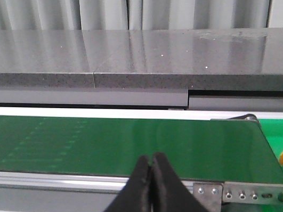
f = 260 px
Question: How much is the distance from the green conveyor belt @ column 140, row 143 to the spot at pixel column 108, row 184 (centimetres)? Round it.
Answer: 8 cm

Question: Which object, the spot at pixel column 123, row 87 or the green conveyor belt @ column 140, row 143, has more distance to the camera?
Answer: The spot at pixel column 123, row 87

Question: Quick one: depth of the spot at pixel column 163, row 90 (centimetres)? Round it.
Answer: 62 cm

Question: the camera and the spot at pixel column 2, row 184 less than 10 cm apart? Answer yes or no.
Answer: No

